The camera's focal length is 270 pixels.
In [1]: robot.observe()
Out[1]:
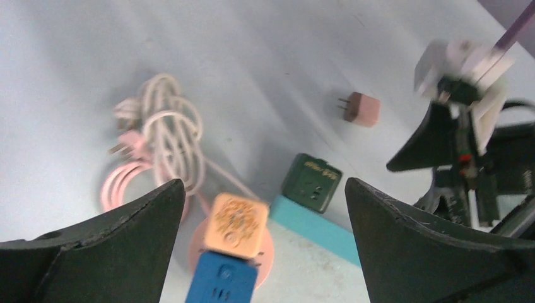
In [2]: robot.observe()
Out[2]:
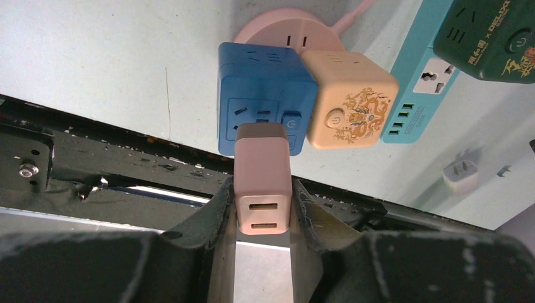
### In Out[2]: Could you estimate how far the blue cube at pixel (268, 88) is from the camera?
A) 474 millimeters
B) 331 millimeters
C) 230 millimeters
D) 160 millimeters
D) 160 millimeters

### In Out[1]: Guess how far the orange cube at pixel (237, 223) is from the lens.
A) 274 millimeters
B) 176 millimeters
A) 274 millimeters

